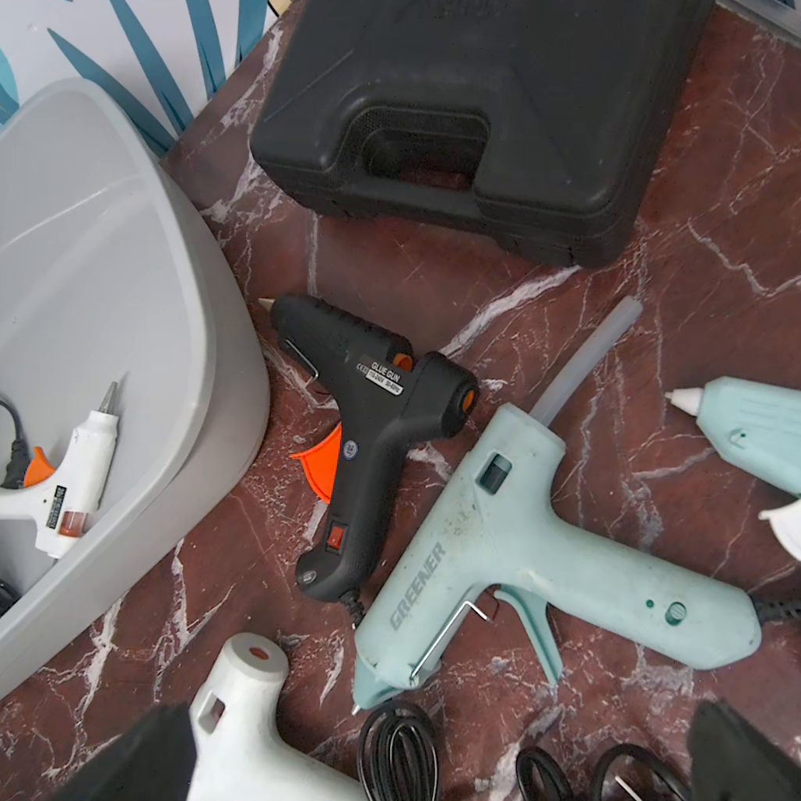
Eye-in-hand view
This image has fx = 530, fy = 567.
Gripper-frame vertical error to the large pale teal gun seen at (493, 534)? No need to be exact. down 0.06 m
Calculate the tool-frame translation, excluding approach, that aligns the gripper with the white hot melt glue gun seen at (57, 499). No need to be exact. left 0.28 m and down 0.12 m
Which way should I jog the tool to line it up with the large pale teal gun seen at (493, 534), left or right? right
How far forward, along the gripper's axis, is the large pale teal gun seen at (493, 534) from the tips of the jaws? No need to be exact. 0.14 m
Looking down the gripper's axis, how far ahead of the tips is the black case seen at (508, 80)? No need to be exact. 0.24 m
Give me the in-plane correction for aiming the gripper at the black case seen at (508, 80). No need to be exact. right 0.03 m and up 0.12 m
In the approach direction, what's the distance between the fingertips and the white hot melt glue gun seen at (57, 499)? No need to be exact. 0.26 m
